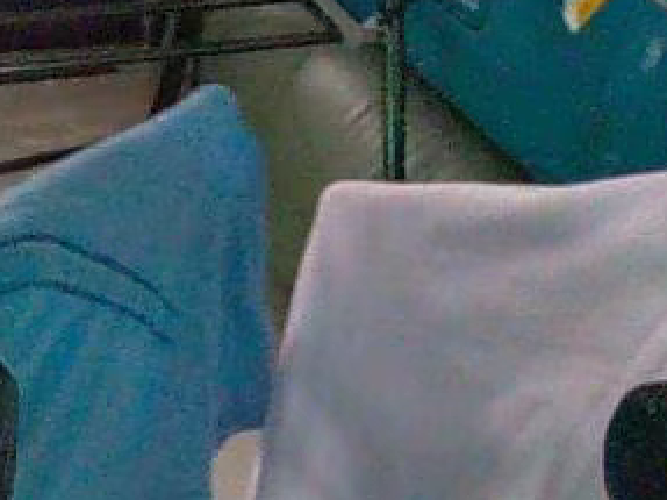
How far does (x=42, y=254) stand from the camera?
158 millimetres

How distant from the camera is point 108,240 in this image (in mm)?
175

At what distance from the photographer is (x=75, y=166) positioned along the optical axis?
0.590 ft

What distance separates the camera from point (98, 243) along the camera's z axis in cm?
17.2

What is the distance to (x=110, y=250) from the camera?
0.175 meters

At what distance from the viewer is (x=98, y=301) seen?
17.1 cm
